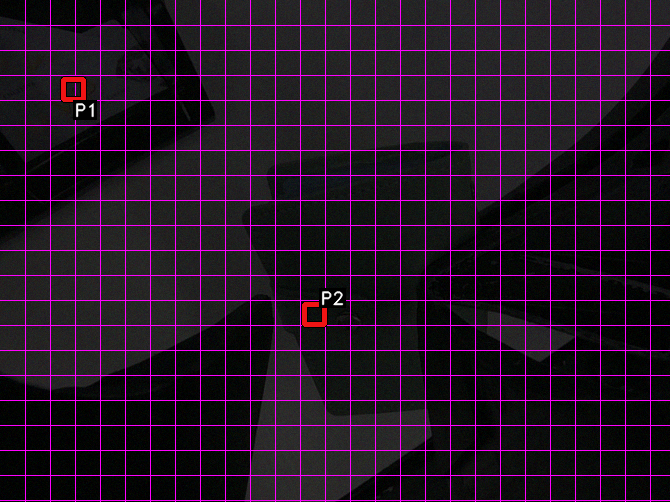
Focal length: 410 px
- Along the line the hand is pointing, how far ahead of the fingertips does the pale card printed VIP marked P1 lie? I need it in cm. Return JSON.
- {"answer_cm": 14.7}
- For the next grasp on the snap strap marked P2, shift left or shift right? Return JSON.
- {"answer": "left"}
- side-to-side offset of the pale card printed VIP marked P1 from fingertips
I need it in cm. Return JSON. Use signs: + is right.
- {"right_cm": -16.2}
